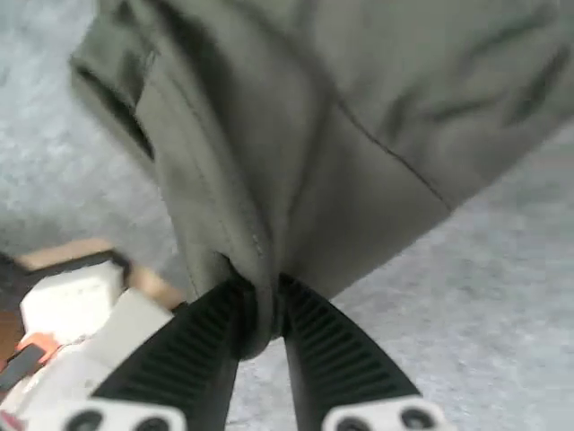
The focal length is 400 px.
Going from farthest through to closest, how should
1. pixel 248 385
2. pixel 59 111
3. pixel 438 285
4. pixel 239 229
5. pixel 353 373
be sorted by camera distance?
1. pixel 248 385
2. pixel 438 285
3. pixel 59 111
4. pixel 239 229
5. pixel 353 373

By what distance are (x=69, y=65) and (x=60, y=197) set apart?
0.238ft

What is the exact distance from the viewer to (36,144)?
0.664ft

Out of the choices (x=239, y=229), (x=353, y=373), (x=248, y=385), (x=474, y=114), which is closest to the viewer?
(x=353, y=373)

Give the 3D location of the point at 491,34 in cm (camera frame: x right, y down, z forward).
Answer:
(7.5, -6.9, 15.5)

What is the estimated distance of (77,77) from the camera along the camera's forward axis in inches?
6.63

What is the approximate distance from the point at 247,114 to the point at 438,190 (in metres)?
0.092

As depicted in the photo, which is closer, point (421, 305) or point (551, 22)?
point (551, 22)

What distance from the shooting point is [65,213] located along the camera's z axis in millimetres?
221

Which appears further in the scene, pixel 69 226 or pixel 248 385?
pixel 248 385

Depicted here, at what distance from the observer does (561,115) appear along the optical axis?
6.61 inches

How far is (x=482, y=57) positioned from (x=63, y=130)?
0.192 meters

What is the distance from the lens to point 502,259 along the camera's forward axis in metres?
0.213

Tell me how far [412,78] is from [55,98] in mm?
162

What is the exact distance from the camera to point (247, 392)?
0.280 m

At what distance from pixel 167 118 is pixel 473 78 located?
122 mm

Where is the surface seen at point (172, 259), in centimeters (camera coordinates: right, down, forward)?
(-7.0, 2.5, 22.9)

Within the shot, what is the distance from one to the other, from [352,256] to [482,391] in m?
0.149

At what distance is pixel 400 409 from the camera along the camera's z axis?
0.075 m

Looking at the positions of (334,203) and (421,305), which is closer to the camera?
(334,203)

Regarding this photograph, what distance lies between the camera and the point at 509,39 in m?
0.156

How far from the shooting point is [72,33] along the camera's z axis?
17.5cm

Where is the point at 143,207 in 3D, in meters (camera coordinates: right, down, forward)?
(-0.081, -0.004, 0.215)
